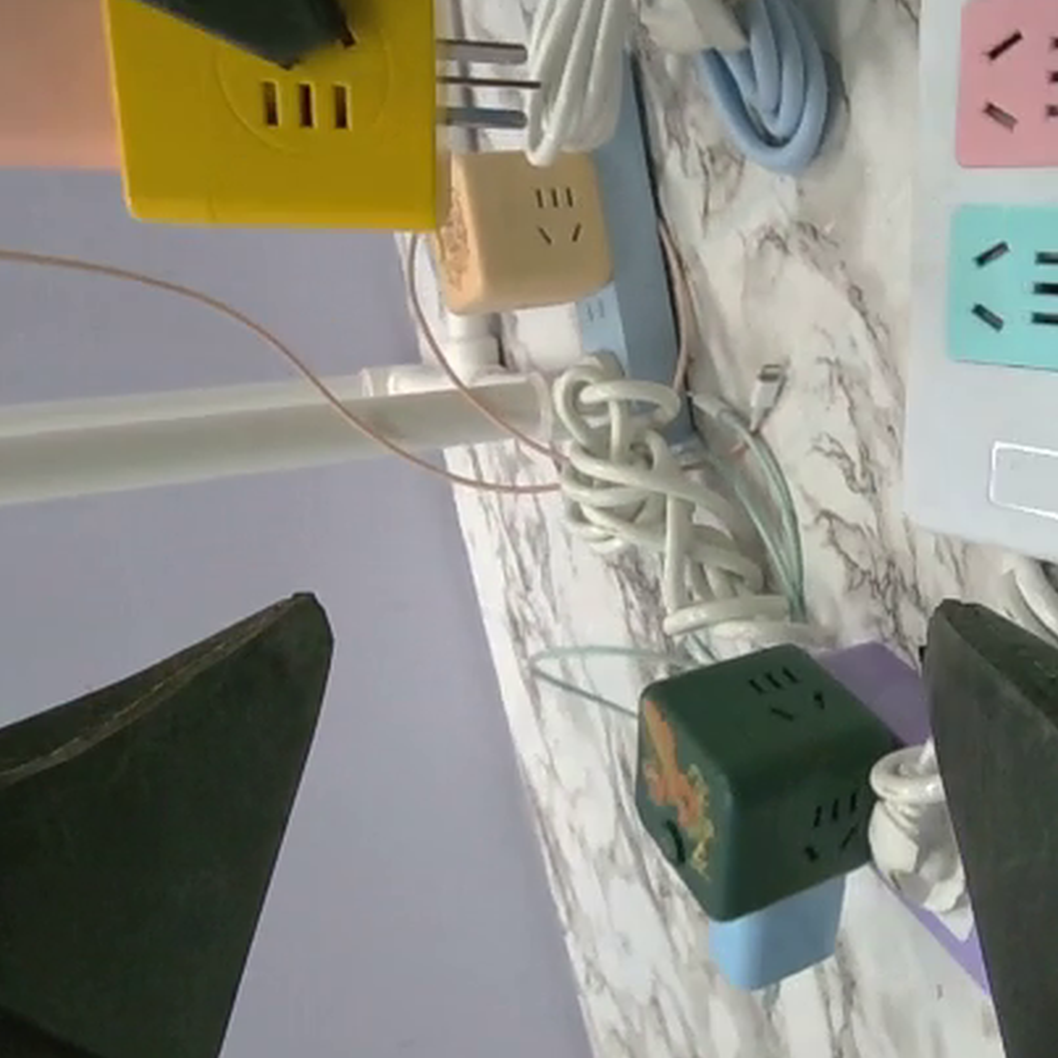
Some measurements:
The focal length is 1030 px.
(1) If this photo were flipped vertically, top to bottom, would the yellow adapter plug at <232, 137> be on the right or left side of the dark green socket block at <757, 746>?
Solution: left
(2) If you average the pixel positions of the yellow adapter plug and the dark green socket block at <757, 746>, is the result to the left or right of the dark green socket block at <757, 746>?
Solution: left
